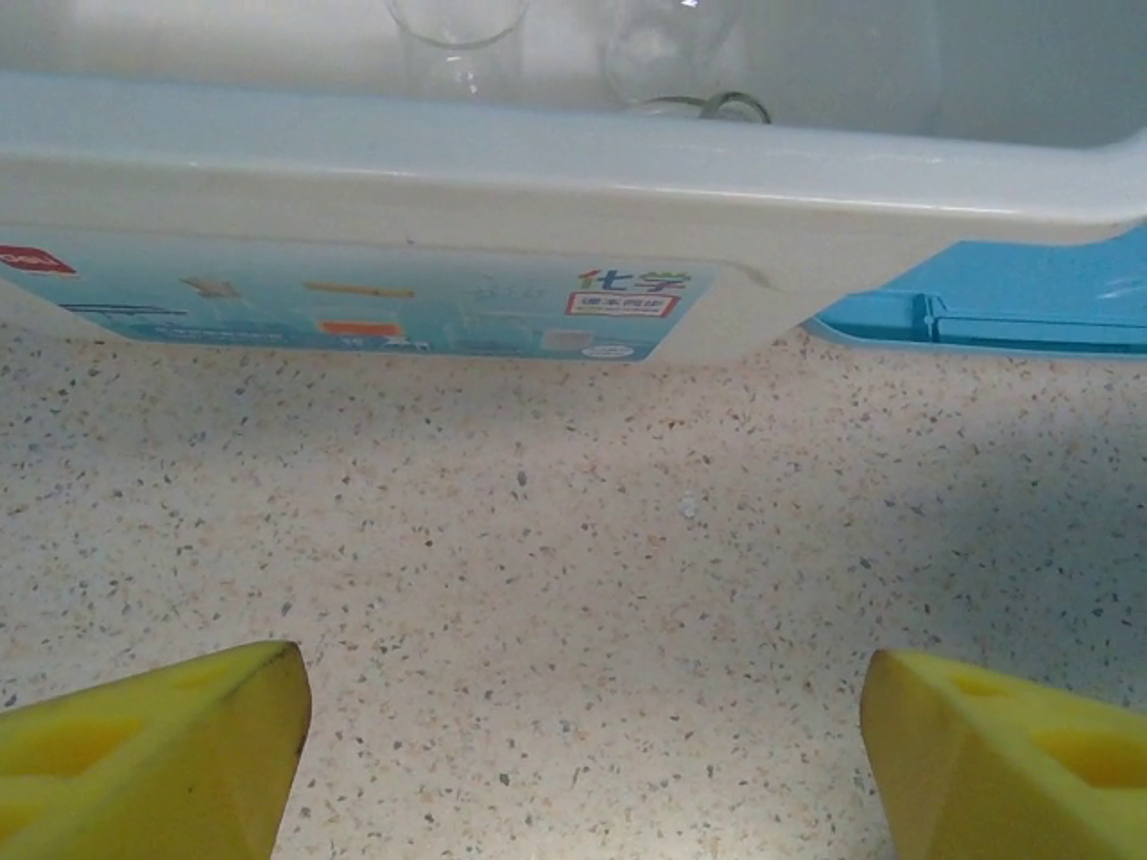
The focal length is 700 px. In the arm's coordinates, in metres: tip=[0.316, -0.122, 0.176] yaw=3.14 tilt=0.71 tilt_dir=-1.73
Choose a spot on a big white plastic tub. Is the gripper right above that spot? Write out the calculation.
Big white plastic tub: at (224, 178)
Spot straight below the gripper: (524, 627)
Gap right in the image ≈ -0.051 m
Gap up in the image ≈ 0.069 m
Image right, in the arm's axes = (cos(yaw), sin(yaw)) = (cos(3.14), sin(3.14)) = (-1.000, 0.002)
Image up, in the arm's axes = (-sin(yaw), cos(yaw)) = (-0.002, -1.000)
Move = gap right × image right + gap up × image up = -0.051 × (-1.000, 0.002) + 0.069 × (-0.002, -1.000) = (0.051, -0.069) m
Goal = tip + move = (0.316, -0.122) + (0.051, -0.069) = (0.367, -0.191) m
Distance to move = √(0.051² + (-0.069)²) = 0.086 m
Lined up (within 0.02 m)? 0.086 ≥ 0.02, so no
